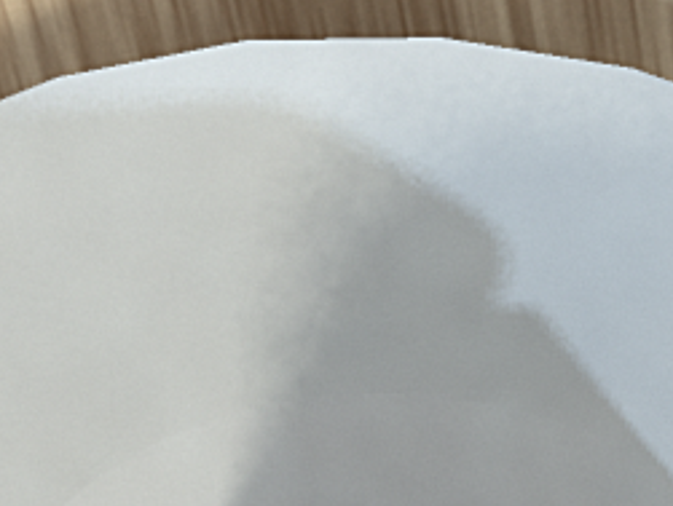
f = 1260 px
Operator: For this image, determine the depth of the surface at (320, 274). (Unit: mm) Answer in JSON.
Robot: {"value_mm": 135}
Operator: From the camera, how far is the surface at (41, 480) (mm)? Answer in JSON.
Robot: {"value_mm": 152}
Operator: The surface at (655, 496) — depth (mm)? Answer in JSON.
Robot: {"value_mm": 147}
